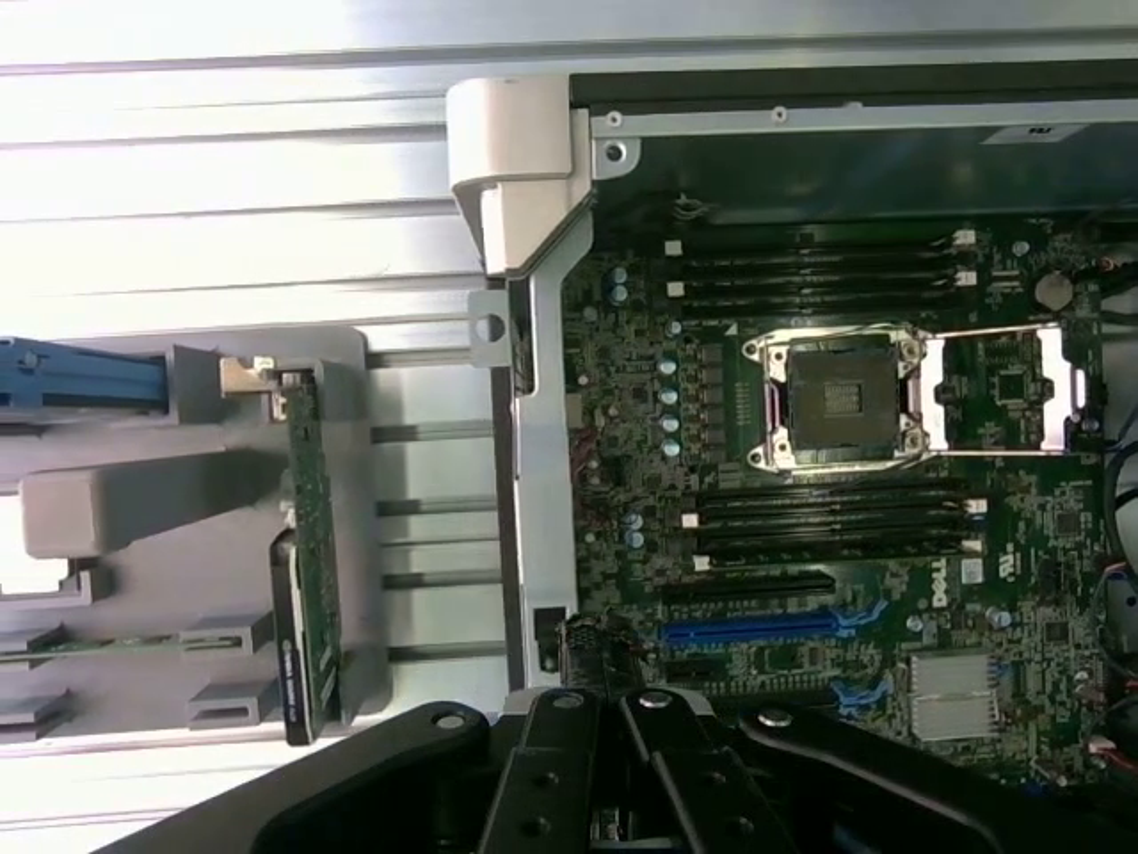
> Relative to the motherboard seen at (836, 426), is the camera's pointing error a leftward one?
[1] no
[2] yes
[2] yes
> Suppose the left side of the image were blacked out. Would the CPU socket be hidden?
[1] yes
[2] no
[2] no
